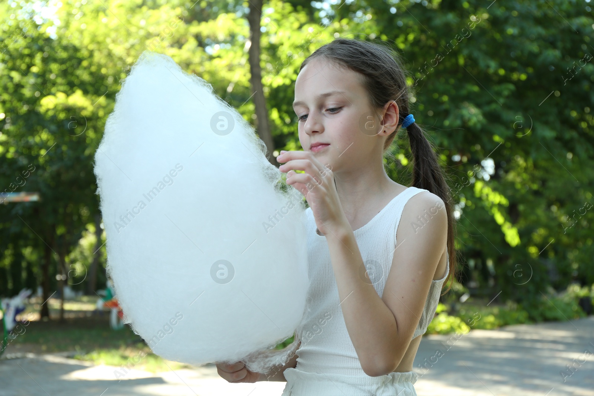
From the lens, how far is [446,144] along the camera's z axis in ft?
26.0

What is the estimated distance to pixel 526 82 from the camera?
923cm

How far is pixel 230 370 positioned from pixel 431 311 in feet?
1.81

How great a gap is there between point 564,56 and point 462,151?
2314mm

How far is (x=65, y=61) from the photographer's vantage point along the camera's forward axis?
33.6 feet

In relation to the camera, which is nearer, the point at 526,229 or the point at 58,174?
the point at 58,174

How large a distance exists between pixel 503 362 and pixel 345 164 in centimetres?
831

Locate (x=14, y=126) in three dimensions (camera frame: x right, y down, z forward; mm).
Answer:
(-5592, -1427, 10383)

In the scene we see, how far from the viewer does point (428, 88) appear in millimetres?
8438

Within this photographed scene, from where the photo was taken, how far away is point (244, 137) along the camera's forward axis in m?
1.33

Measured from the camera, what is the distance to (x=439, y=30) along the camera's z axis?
26.8 feet

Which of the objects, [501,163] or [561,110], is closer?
[561,110]

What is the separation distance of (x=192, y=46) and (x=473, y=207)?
601 cm

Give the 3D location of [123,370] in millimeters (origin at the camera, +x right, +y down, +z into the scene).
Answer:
(-2379, 2366, 7199)

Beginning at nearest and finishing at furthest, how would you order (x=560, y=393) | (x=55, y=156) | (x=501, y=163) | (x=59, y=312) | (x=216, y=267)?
(x=216, y=267), (x=560, y=393), (x=55, y=156), (x=501, y=163), (x=59, y=312)

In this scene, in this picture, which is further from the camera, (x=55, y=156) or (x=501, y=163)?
(x=501, y=163)

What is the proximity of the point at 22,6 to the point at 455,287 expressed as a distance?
527 inches

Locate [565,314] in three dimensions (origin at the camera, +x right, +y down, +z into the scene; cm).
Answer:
(758, 330, 1477)

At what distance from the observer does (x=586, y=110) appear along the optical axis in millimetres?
9391

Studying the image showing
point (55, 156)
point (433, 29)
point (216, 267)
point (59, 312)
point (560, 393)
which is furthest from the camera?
point (59, 312)

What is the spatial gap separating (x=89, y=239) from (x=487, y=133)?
77.5 feet

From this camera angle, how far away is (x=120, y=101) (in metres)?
1.38

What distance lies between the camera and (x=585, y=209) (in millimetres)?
14258
